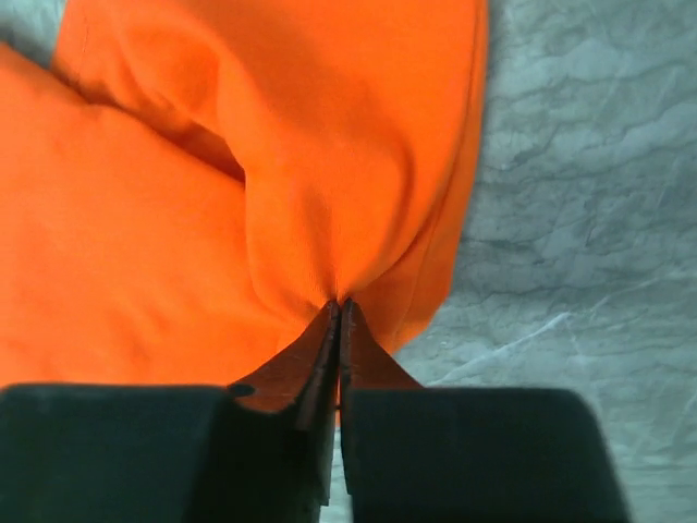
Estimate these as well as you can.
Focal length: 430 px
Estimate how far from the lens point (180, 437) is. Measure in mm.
31 millimeters.
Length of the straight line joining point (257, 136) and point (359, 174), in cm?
3.3 centimeters.
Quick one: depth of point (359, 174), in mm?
134 millimeters.
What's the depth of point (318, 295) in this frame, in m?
0.148 meters.
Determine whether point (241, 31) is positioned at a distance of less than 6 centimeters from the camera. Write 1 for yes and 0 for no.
0
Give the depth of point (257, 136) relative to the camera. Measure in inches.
5.2 inches.
